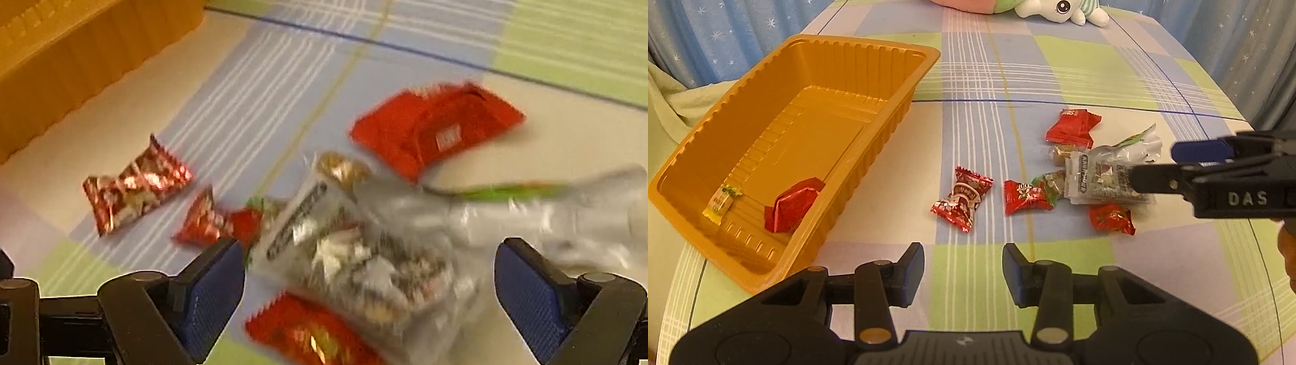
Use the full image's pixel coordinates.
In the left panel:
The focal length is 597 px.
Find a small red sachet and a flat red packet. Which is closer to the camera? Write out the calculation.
Small red sachet: pixel (311, 341), depth ≈ 20.0 cm
Flat red packet: pixel (439, 129), depth ≈ 25.9 cm
Depths: 20.0 < 25.9
Closer to the camera: small red sachet
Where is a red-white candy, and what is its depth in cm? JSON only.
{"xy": [136, 185], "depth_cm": 27.2}
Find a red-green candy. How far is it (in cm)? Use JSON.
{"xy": [216, 218], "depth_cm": 24.5}
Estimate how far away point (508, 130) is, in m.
0.276
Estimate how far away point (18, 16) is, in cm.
42.7
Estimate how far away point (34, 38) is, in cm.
40.3
